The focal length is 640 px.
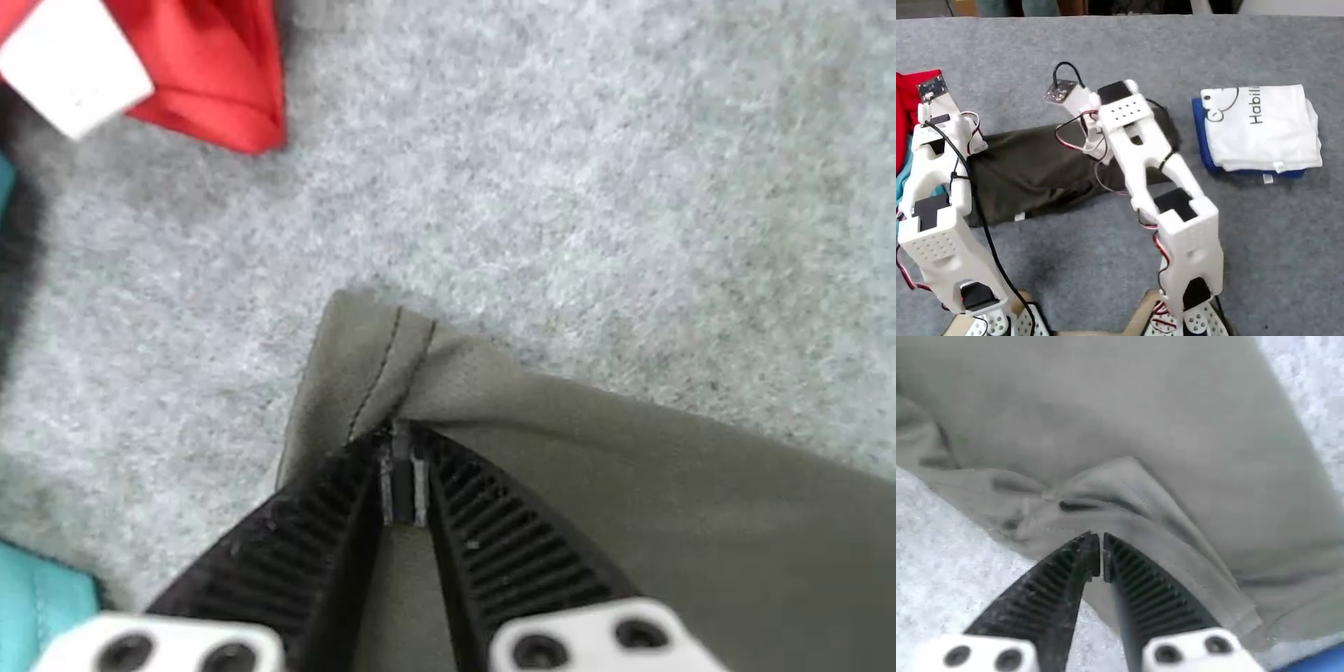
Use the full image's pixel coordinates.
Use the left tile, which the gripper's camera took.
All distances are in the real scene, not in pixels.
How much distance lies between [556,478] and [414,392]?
32 mm

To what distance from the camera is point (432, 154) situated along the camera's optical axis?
116 millimetres

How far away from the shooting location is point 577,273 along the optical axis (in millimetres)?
120

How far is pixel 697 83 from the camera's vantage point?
116 millimetres

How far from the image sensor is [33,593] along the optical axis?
0.116 metres

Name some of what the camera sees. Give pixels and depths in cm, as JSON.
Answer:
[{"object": "red shirt", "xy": [210, 72], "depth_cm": 9.7}, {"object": "olive shirt", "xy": [559, 436], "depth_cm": 12.0}, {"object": "teal shirt", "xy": [42, 608], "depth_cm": 11.6}]

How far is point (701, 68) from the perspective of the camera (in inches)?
4.56

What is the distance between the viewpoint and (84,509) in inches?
4.84

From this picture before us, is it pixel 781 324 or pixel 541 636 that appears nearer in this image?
pixel 541 636

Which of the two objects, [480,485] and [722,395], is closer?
[480,485]

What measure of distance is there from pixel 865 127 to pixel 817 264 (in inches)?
1.04

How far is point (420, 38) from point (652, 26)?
42mm

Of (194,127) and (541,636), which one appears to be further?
(194,127)

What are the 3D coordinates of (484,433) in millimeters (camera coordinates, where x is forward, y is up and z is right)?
(121, -20, 10)

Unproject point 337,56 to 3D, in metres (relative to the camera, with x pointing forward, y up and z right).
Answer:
(0.114, 0.049, -0.017)

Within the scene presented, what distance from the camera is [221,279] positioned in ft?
0.386

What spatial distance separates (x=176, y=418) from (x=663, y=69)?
0.110 m

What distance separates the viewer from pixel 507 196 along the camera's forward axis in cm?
11.8
